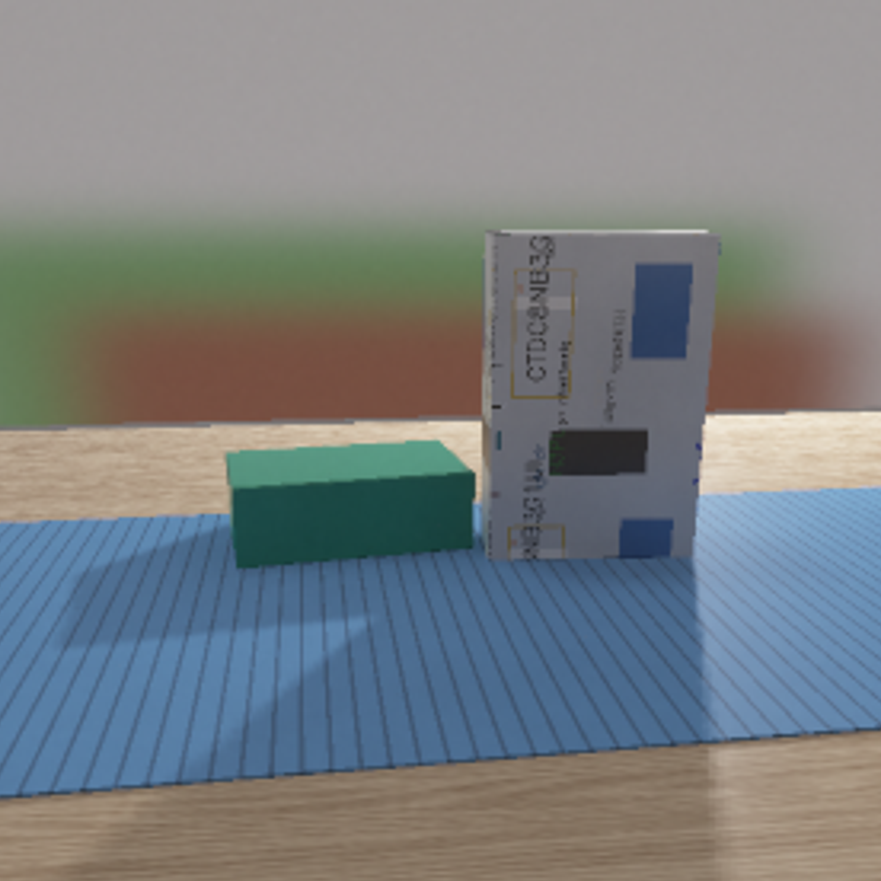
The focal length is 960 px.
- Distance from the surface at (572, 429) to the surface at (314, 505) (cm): 13.9cm
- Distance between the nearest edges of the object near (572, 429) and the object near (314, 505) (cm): 0.6cm
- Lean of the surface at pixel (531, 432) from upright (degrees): 0 deg
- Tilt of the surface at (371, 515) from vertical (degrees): 0 deg
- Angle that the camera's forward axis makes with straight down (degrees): 77 deg
